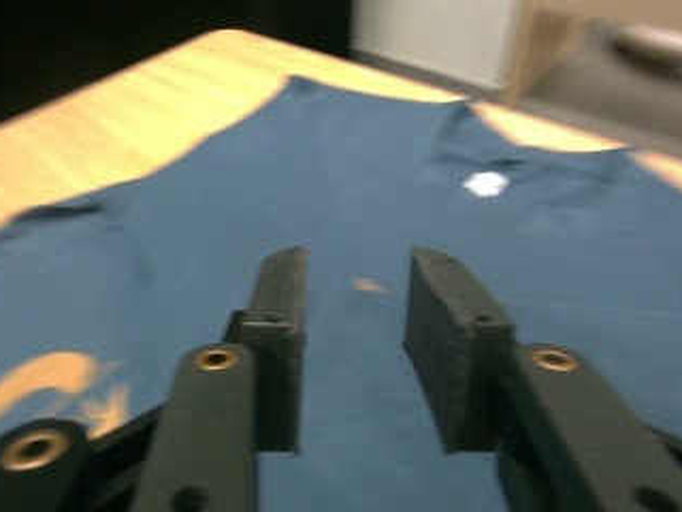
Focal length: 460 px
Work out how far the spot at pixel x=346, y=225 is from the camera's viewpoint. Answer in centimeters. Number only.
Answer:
30.9
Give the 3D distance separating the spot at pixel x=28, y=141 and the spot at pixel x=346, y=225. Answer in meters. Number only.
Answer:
0.309
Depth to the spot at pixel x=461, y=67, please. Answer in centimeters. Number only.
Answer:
150.5
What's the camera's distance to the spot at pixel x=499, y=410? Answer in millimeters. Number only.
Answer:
74
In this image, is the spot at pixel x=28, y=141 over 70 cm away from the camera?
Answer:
No.
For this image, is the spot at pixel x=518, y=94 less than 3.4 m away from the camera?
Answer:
Yes.
